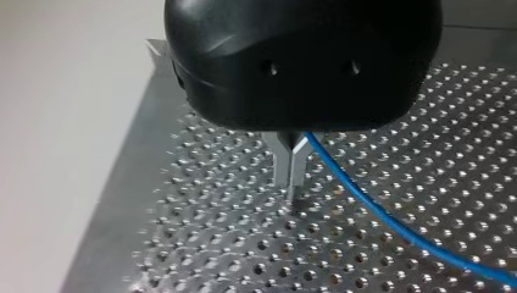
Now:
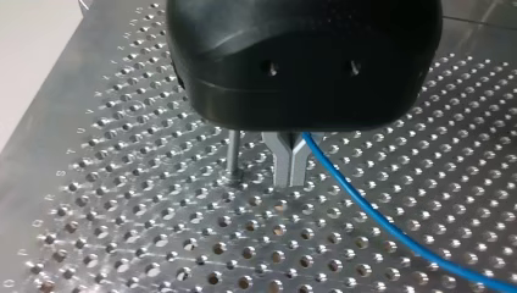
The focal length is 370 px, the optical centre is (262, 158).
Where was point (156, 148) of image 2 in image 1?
[226, 183]
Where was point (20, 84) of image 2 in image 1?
[108, 130]
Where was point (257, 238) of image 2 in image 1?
[319, 264]
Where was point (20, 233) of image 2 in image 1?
[122, 262]
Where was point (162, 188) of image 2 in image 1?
[233, 219]
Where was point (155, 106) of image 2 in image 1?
[223, 144]
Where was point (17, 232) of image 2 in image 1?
[120, 261]
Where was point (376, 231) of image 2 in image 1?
[429, 255]
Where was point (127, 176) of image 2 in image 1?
[204, 209]
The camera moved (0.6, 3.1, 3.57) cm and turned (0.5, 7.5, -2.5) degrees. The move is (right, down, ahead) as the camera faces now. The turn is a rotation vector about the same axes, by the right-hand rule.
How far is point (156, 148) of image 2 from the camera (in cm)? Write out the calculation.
Match in image 1: (226, 183)
Lens distortion: small
Corrected for the turn = (226, 183) rotated by (-0.5, -7.5, 2.5) degrees = (175, 184)
Shift in y = 184 - 148 = 36 px
Pixels from centre = 184 - 158 = 26 px
Depth = (focal length * move down - pixels from centre * move ahead) / shift = (370 * 3.1 - 26 * 3.57) / 36 = (1147 - 92.82) / 36 = 1054.18 / 36 = 29.3 cm
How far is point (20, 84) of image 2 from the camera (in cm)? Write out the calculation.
Match in image 1: (108, 130)
Lens distortion: small
Corrected for the turn = (108, 130) rotated by (-0.5, -7.5, 2.5) degrees = (49, 123)
Shift in y = 123 - 84 = 39 px
Pixels from centre = 123 - 158 = -35 px
Depth = (focal length * move down - pixels from centre * move ahead) / shift = (370 * 3.1 - (-35) * 3.57) / 39 = (1147 - (-124.95)) / 39 = 1271.95 / 39 = 32.6 cm
